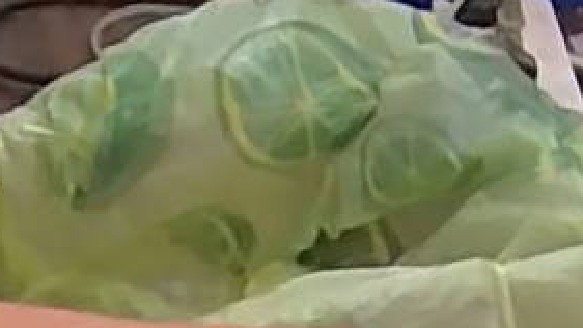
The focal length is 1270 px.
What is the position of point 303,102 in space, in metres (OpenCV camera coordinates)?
(0.005, -0.024, 0.507)

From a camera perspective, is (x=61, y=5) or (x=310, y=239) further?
(x=61, y=5)

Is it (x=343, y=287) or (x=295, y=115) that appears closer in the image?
(x=343, y=287)

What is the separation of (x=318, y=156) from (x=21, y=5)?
405mm

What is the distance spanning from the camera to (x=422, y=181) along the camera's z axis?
51.3cm

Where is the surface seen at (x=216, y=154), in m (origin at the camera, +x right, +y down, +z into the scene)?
(-0.030, -0.004, 0.518)

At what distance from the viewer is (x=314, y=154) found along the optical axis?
1.714 feet

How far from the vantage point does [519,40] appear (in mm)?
725

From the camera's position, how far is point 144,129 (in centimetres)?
50.8

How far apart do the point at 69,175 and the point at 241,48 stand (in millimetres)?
89

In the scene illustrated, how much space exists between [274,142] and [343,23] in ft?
0.243

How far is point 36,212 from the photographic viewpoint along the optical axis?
0.507 meters

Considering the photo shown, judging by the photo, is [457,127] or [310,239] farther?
[310,239]

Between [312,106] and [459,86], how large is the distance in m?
0.059

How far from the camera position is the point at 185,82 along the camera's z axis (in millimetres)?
519

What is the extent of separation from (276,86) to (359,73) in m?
0.045

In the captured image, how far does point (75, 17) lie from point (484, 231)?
466 millimetres

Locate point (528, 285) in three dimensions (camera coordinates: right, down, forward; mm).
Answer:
(80, 41, 436)

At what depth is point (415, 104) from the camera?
1.660 feet

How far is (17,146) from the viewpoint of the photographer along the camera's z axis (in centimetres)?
49.9

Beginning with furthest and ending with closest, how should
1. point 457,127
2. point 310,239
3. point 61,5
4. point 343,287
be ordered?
point 61,5, point 310,239, point 457,127, point 343,287

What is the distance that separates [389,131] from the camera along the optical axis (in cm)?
51.5

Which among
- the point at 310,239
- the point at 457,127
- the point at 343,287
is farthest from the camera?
the point at 310,239
